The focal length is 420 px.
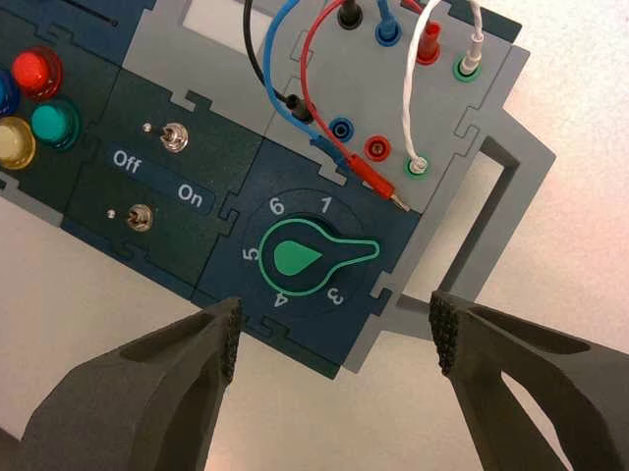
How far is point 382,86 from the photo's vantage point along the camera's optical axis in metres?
0.222

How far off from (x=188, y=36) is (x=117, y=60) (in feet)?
0.151

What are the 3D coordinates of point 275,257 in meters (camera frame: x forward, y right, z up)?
(0.217, -0.020, -0.011)

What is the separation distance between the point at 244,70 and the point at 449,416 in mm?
270

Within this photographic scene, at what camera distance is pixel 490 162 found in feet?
0.887

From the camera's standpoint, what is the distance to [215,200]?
242 mm

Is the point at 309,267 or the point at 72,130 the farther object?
the point at 72,130

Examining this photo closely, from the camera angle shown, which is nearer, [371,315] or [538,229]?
[371,315]

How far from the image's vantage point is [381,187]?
0.698ft

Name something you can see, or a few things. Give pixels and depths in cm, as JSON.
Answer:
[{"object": "green knob", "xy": [305, 257], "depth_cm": 21.5}]

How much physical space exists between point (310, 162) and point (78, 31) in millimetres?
161

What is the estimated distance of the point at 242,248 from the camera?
0.792ft

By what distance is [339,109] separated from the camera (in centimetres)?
22.6

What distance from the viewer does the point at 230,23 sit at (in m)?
0.232

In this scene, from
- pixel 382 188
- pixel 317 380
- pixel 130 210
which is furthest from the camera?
pixel 317 380

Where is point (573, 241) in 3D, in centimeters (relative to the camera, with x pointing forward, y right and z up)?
(27.2, 17.0, -0.4)

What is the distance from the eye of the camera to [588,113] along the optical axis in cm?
26.3

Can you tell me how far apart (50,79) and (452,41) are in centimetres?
23.1
